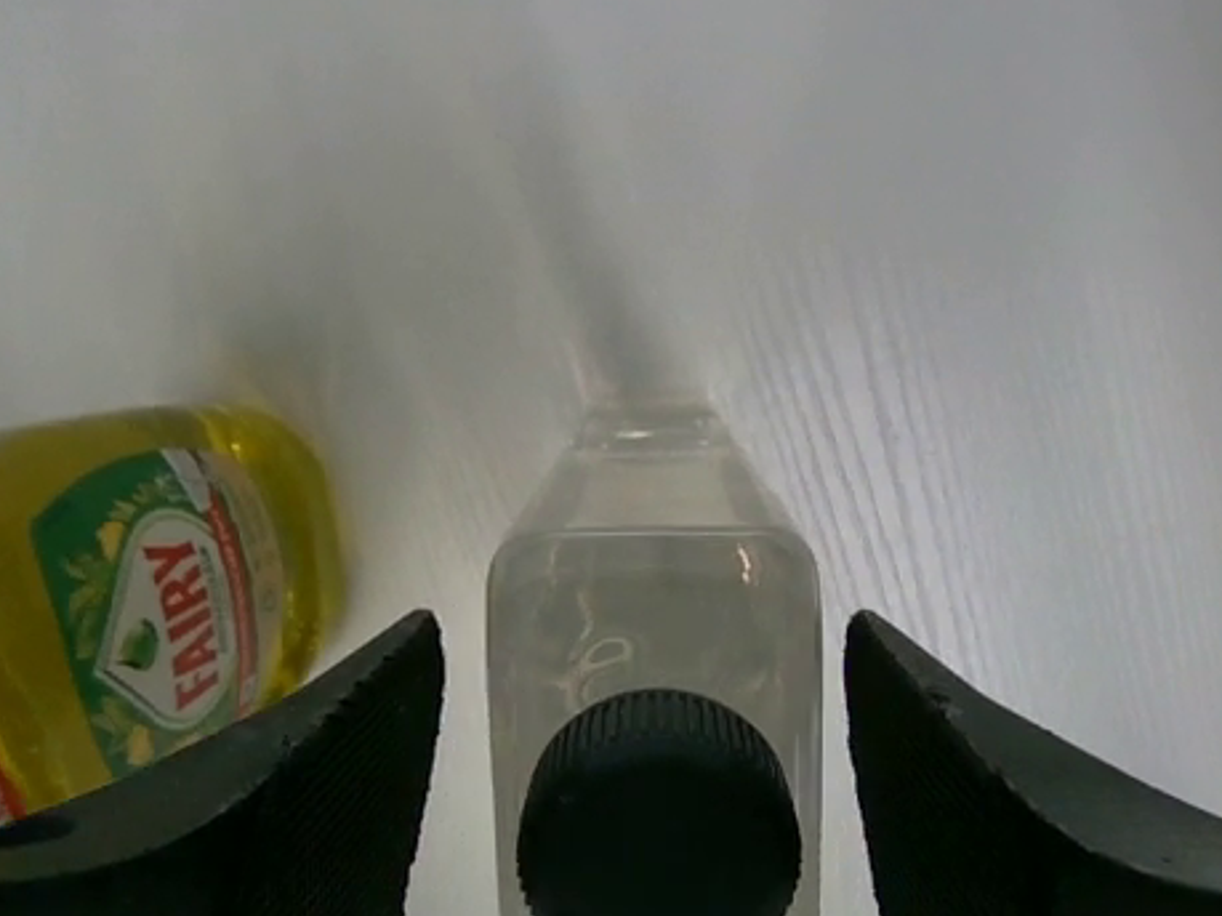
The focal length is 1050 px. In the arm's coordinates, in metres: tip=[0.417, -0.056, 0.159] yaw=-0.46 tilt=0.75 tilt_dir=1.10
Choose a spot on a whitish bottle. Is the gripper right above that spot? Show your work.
Whitish bottle: pixel (661, 829)
Spot straight below the gripper: (639, 629)
Gap right in the picture ≈ 0.003 m
Gap up in the picture ≈ -0.015 m
Picture right, in the arm's axes = (cos(yaw), sin(yaw)) = (cos(-0.46), sin(-0.46)) = (0.896, -0.444)
Picture up, in the arm's axes = (-sin(yaw), cos(yaw)) = (0.444, 0.896)
Move = gap right × picture right + gap up × picture up = 0.003 × (0.896, -0.444) + (-0.015) × (0.444, 0.896) = (-0.004, -0.015) m
Goal = tip + move = (0.417, -0.056) + (-0.004, -0.015) = (0.413, -0.071) m
Length of the move = √((-0.004)² + (-0.015)²) = 0.016 m
Lined up (within 0.02 m)? 0.016 < 0.02, so yes
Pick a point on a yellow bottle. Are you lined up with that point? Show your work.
Yellow bottle: pixel (81, 613)
Spot straight below the gripper: (639, 629)
Gap right in the picture ≈ -0.095 m
Gap up in the picture ≈ -0.006 m
Picture right, in the arm's axes = (cos(yaw), sin(yaw)) = (cos(-0.46), sin(-0.46)) = (0.896, -0.444)
Picture up, in the arm's axes = (-sin(yaw), cos(yaw)) = (0.444, 0.896)
Move = gap right × picture right + gap up × picture up = -0.095 × (0.896, -0.444) + (-0.006) × (0.444, 0.896) = (-0.088, 0.037) m
Goal = tip + move = (0.417, -0.056) + (-0.088, 0.037) = (0.329, -0.019) m
Length of the move = √((-0.088)² + 0.037²) = 0.095 m
Lined up (within 0.02 m)? 0.095 ≥ 0.02, so no
